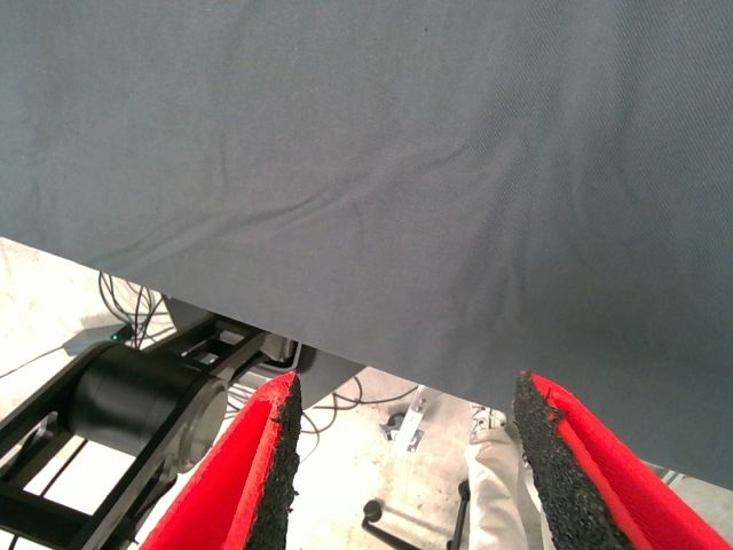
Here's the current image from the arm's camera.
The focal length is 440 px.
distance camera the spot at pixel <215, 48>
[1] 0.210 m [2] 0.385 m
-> 1
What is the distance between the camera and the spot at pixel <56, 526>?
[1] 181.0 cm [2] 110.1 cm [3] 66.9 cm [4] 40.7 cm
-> 4
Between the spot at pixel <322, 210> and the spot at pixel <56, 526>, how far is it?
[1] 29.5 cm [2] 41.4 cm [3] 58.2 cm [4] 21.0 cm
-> 2
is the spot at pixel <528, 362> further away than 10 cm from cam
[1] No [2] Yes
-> 2
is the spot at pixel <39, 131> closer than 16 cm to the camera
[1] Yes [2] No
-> 2
